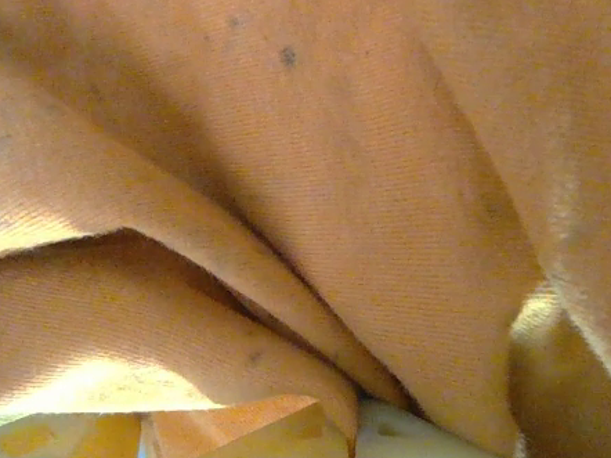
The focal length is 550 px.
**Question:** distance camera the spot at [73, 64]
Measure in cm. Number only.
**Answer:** 9.9

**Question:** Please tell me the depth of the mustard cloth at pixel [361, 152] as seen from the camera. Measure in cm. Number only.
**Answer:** 8.5

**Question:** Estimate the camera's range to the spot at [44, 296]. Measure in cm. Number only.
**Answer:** 9.7

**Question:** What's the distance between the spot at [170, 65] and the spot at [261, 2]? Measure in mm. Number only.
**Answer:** 21

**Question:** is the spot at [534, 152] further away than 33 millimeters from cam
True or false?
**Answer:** True.

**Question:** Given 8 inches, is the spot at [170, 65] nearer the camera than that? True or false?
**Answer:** True.

